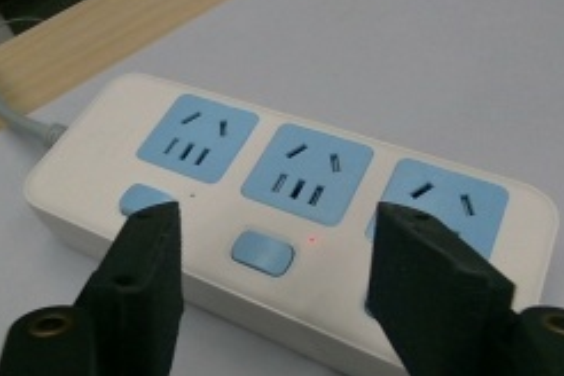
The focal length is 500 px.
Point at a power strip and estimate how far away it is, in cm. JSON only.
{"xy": [278, 179], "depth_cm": 16.2}
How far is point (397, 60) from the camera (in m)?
0.228
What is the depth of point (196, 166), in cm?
17.0
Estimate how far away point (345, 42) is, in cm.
23.9
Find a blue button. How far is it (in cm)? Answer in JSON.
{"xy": [262, 253], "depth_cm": 14.9}
